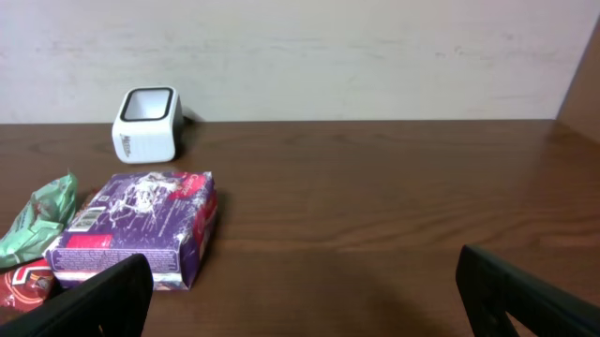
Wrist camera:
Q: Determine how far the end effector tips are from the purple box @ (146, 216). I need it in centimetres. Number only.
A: 22.8
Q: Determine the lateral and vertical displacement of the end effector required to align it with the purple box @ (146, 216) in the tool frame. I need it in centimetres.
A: left 13.8; down 8.5
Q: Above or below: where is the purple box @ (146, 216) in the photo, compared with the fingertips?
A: above
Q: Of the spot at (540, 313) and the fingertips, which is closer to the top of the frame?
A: the fingertips
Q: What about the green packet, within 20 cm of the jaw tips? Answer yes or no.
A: no
